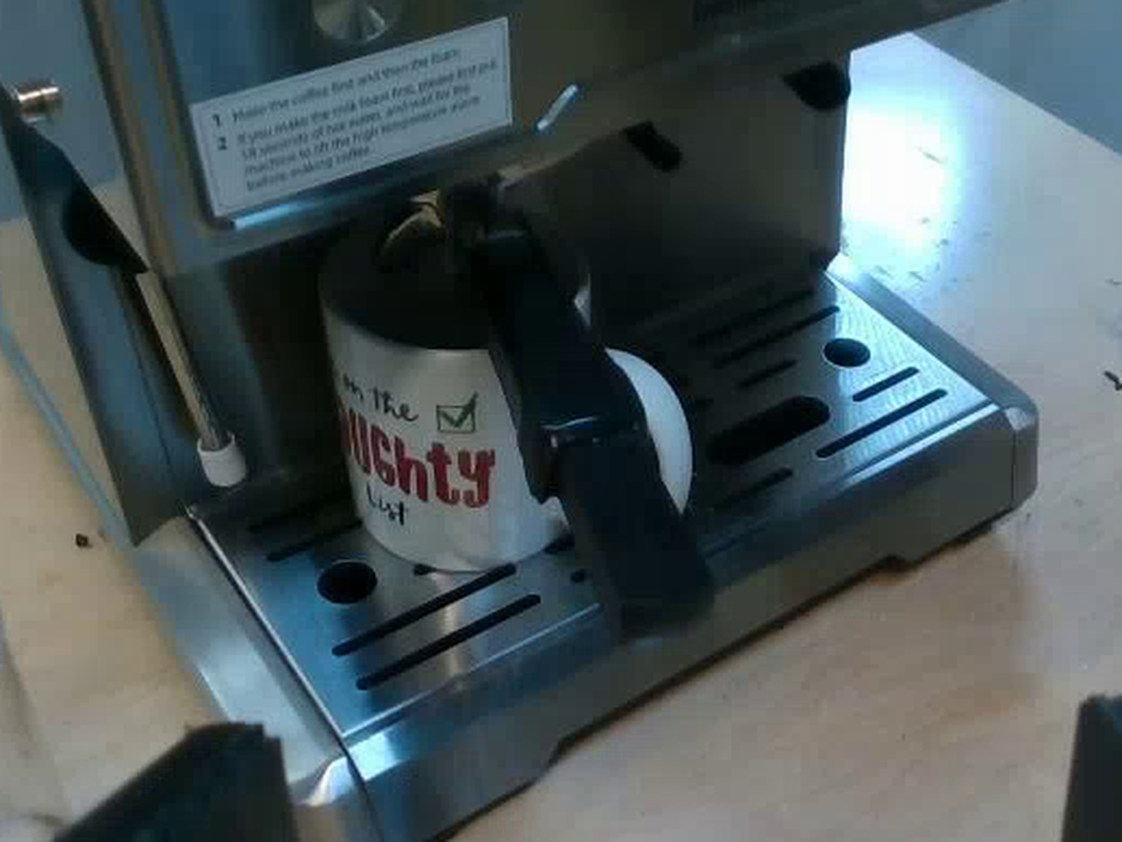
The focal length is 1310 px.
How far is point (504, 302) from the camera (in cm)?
31.0
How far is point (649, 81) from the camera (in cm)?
31.2
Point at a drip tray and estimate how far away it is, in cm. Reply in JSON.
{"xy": [856, 448], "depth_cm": 48.8}
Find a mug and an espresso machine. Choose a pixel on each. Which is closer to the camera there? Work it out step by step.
Mug: pixel (441, 493), depth ≈ 40.8 cm
Espresso machine: pixel (185, 129), depth ≈ 24.1 cm
Depths: 24.1 < 40.8
Answer: espresso machine
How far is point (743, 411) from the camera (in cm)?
49.9
